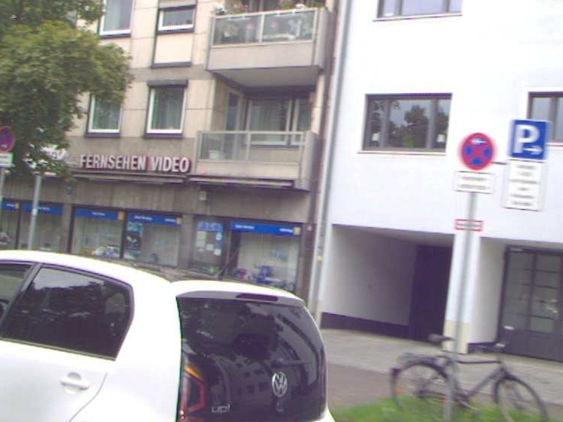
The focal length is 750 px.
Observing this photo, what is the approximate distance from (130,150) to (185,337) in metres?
18.3

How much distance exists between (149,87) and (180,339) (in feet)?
59.5

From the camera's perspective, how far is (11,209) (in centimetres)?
2547

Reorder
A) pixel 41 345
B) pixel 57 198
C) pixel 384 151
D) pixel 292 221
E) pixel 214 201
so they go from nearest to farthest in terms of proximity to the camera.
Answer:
pixel 41 345 < pixel 384 151 < pixel 292 221 < pixel 214 201 < pixel 57 198

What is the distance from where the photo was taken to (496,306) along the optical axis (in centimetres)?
1599

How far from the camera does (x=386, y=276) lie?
63.7ft

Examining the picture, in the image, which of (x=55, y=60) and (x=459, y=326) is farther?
(x=55, y=60)

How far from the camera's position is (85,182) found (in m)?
22.1

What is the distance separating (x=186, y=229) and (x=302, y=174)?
3.96 meters

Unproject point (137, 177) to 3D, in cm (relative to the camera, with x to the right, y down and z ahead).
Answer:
(-376, -82, 2048)

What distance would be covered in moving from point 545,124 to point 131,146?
49.2 feet

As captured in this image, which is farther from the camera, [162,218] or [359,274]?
[162,218]

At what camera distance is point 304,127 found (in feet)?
65.5

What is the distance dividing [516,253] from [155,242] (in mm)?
9830

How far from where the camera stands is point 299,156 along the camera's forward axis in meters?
17.3

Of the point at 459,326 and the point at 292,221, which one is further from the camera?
the point at 292,221

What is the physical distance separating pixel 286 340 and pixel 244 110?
17477 mm

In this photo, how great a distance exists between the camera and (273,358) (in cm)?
345

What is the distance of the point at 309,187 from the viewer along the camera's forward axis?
17.5 meters

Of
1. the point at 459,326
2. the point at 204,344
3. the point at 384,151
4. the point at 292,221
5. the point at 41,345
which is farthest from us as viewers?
the point at 292,221

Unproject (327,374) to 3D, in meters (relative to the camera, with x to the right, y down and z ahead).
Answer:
(0.23, 0.77, 3.60)

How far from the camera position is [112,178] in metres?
21.3

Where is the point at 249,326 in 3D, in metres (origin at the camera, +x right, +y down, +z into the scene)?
(-0.15, 0.52, 3.50)
